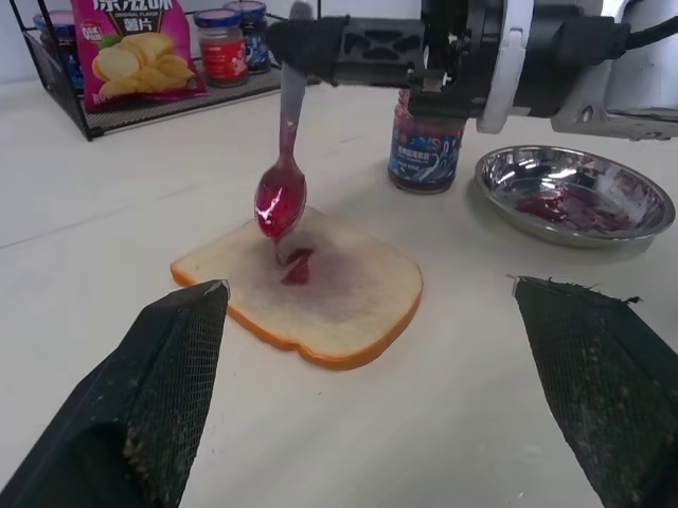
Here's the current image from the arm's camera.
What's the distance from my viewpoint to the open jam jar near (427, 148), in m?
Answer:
0.327 metres
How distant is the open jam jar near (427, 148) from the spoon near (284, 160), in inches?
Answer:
5.8 inches
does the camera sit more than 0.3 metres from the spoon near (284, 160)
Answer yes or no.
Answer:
no
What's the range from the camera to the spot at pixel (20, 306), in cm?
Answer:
24.0 centimetres
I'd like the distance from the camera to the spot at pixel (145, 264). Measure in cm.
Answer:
27.4 centimetres
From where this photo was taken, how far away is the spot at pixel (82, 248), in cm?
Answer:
28.4 centimetres
